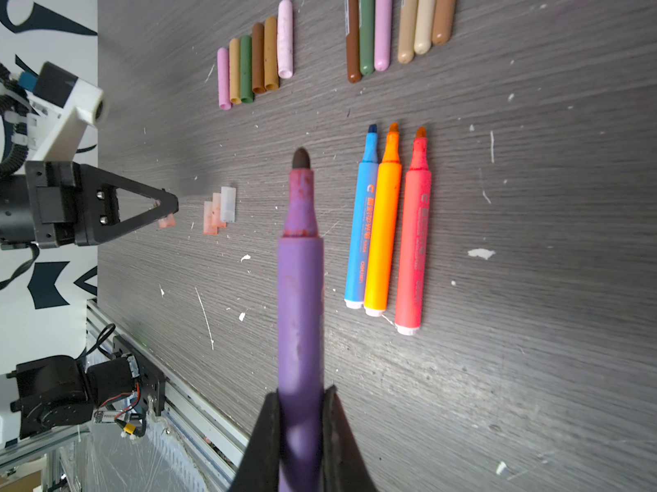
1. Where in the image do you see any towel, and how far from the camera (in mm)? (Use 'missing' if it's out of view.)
missing
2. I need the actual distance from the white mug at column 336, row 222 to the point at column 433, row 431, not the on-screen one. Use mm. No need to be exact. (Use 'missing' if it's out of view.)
missing
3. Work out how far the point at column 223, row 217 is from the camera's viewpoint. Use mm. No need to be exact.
about 287 mm
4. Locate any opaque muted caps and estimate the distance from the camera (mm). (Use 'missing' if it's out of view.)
column 257, row 64, 257 mm
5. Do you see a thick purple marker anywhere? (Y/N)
Y
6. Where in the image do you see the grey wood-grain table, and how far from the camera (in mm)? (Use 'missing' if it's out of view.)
column 542, row 341, 155 mm
